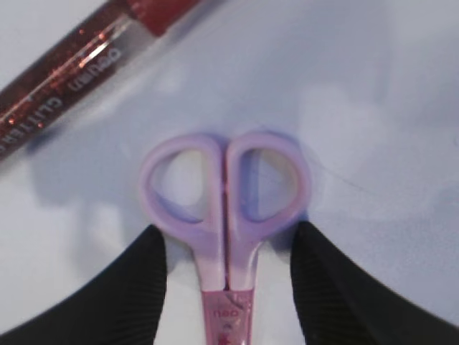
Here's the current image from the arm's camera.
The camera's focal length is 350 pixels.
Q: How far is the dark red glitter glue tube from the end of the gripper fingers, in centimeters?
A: 6.9 centimetres
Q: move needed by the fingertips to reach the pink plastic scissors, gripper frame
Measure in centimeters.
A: 0.0 centimetres left, 1.2 centimetres up, 0.4 centimetres back
